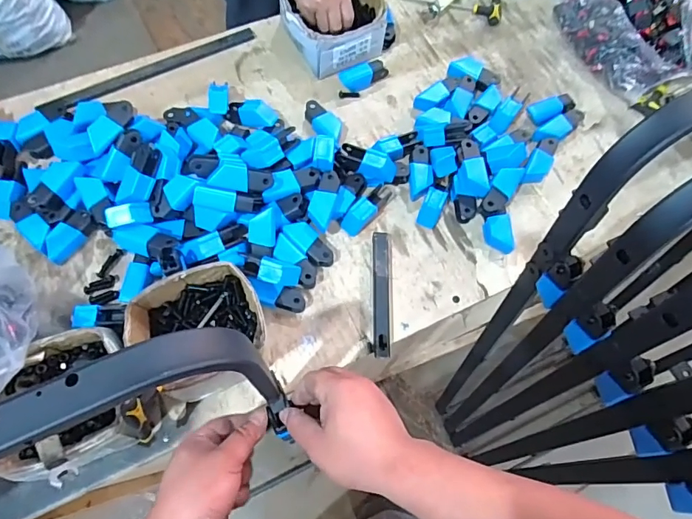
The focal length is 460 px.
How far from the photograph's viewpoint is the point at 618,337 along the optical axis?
50.1 cm

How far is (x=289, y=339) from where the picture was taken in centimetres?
62.5

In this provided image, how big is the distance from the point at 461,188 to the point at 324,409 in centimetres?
42.6

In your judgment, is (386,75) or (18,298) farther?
(386,75)

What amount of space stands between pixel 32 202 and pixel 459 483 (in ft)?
2.09

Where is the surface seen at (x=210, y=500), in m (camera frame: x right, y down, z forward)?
(-0.114, 0.201, 0.378)

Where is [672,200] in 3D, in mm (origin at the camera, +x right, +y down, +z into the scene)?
(289, -52, 418)

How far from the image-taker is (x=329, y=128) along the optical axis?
2.406ft

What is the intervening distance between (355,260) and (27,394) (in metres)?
0.46

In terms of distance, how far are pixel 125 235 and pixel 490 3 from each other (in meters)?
0.81

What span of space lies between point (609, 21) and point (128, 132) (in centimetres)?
84.7

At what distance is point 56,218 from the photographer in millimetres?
647

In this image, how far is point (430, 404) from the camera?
1351 millimetres

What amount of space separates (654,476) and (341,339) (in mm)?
398

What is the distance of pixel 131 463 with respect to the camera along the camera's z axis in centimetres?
55.8

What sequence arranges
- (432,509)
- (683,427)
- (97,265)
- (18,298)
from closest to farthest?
(432,509), (683,427), (18,298), (97,265)

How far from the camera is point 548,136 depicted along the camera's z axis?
0.78 meters

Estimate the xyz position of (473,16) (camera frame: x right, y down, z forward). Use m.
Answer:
(0.248, -0.476, 0.911)

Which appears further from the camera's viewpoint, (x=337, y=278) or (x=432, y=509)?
(x=337, y=278)

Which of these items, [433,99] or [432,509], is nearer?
[432,509]

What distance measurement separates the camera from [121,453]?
1.827 ft

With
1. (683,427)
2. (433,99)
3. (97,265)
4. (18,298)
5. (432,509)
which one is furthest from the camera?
(433,99)

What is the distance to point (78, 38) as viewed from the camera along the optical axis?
1956 millimetres
